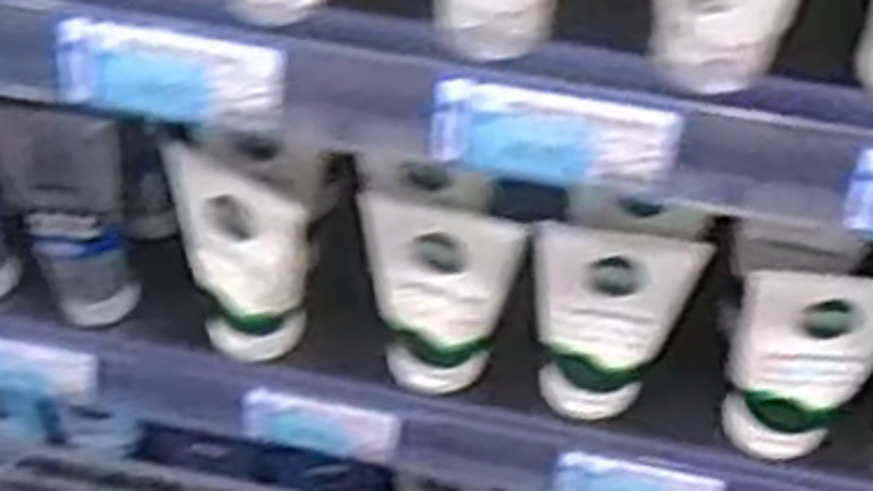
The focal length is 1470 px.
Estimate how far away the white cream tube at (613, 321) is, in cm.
72.8
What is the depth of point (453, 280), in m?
0.722
